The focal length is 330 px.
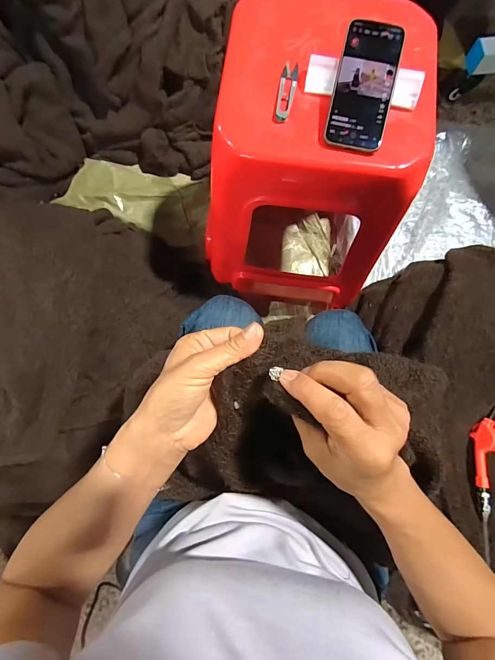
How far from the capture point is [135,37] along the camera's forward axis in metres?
0.808

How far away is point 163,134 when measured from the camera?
3.102ft

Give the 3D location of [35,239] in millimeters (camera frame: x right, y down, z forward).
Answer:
(-390, -166, 614)

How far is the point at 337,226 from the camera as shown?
0.967 m

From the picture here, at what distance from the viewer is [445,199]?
3.285ft

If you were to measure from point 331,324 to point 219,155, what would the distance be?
0.293 m

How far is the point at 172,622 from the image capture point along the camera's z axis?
0.686ft

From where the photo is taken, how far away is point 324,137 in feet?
1.470

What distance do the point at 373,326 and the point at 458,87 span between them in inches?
33.64

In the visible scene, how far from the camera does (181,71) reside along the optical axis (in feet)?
2.833

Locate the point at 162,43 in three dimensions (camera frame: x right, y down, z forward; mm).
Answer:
(-207, -701, 817)

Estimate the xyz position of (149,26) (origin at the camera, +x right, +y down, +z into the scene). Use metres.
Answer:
(-0.237, -0.735, 0.810)

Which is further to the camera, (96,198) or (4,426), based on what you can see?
(96,198)

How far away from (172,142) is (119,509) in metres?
0.973

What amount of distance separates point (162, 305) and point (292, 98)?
453 millimetres

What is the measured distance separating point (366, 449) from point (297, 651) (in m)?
0.135

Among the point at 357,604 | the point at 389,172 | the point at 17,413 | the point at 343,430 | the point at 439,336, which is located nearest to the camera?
the point at 343,430

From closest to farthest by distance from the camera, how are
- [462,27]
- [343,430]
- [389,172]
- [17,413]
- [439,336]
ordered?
[343,430] < [389,172] < [17,413] < [439,336] < [462,27]

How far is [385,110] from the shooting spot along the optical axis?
436 mm

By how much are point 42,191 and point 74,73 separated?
31.9cm

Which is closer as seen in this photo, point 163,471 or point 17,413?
point 163,471

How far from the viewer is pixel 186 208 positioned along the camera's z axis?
972 millimetres

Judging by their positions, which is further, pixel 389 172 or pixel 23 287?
pixel 23 287
